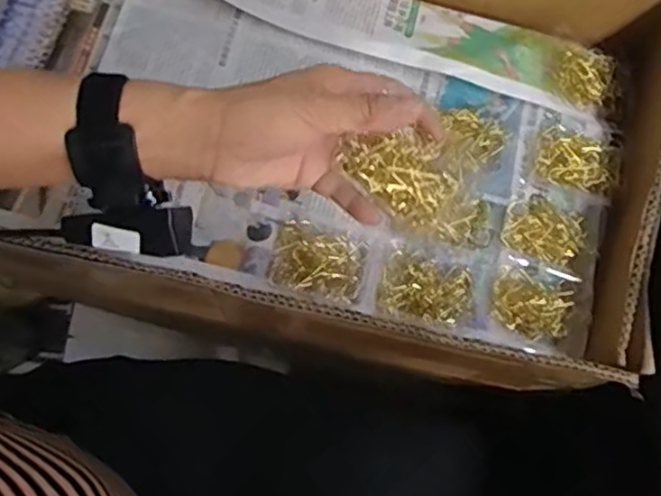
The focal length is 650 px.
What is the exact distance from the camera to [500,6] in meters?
0.563

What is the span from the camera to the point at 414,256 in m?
0.500

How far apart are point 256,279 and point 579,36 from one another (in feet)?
1.167

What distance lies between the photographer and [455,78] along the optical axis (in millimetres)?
553

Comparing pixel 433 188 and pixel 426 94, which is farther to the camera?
pixel 426 94

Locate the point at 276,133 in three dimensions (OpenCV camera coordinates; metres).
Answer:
(-0.029, -0.061, 0.345)

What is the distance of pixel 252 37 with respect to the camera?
1.785 ft

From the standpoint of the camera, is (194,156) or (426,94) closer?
(194,156)

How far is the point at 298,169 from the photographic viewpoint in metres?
0.382

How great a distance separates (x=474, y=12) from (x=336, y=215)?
0.746 ft

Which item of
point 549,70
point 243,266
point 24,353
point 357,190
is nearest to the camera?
point 357,190

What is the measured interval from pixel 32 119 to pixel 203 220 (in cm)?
18.0

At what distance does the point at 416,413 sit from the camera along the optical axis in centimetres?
65.1

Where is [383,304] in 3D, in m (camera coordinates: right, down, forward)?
(0.040, 0.042, 0.486)

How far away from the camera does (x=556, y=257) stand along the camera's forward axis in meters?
0.507

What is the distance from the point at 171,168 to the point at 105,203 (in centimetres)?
4.6

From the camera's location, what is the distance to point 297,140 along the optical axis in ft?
1.146

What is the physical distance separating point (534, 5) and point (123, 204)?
1.266ft

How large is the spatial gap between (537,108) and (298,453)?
15.75 inches

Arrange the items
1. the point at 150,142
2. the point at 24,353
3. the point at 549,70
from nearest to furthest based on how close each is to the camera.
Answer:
1. the point at 150,142
2. the point at 549,70
3. the point at 24,353

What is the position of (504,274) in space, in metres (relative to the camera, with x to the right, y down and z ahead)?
(0.134, 0.021, 0.504)

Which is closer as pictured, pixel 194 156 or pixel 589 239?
pixel 194 156

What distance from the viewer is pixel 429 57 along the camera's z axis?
1.798 feet
